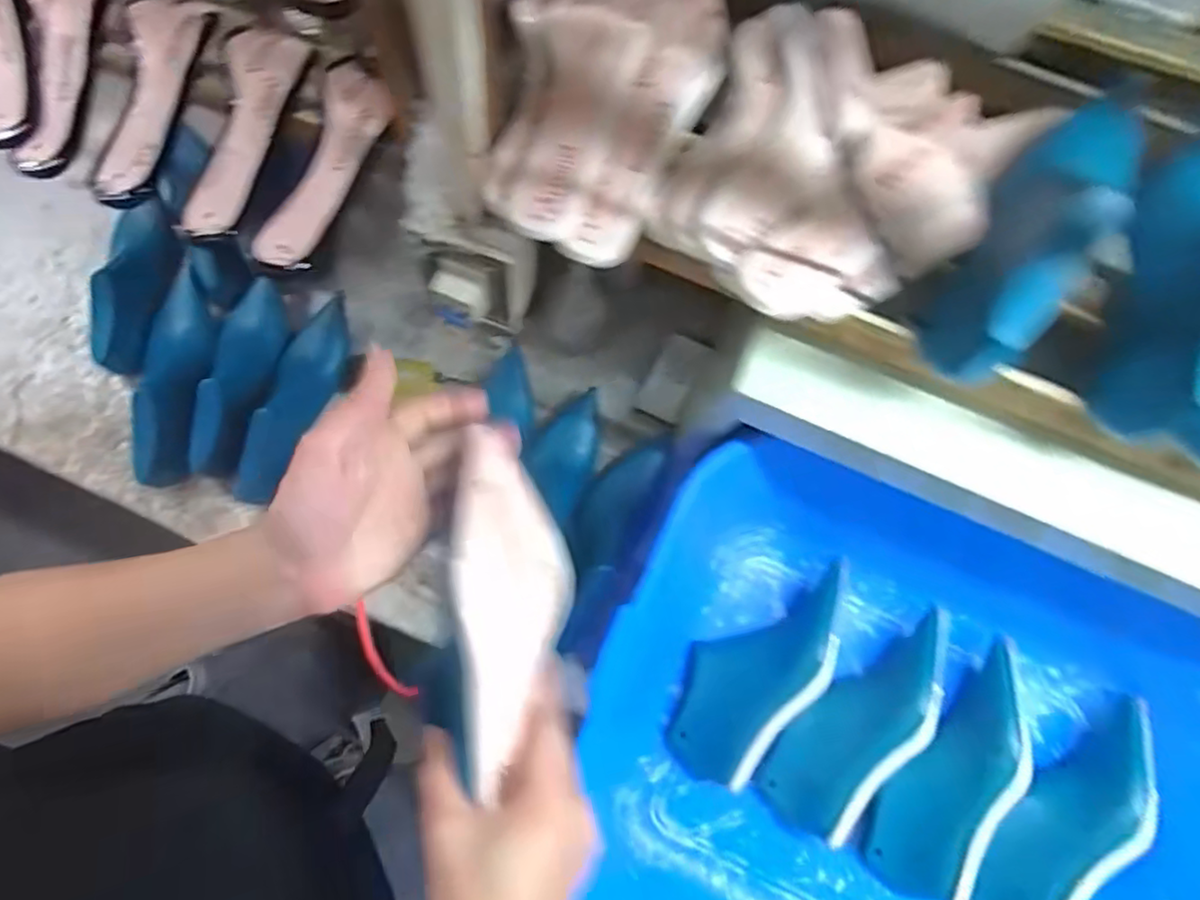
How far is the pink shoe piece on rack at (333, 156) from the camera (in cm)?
49.5
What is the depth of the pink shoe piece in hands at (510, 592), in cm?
37.3
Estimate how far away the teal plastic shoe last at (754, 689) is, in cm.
65.8
